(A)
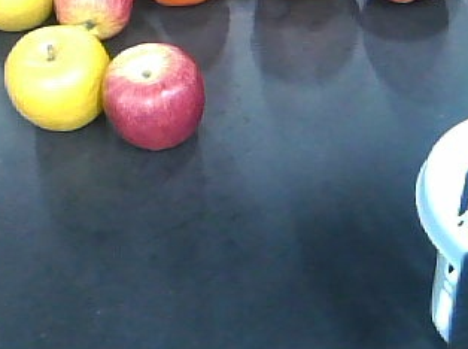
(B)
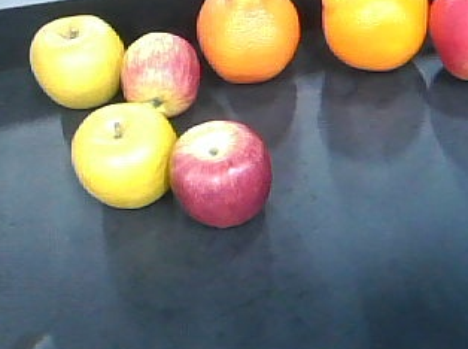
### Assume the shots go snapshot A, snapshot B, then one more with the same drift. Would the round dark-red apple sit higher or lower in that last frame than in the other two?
lower

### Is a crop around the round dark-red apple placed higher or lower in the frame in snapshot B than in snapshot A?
lower

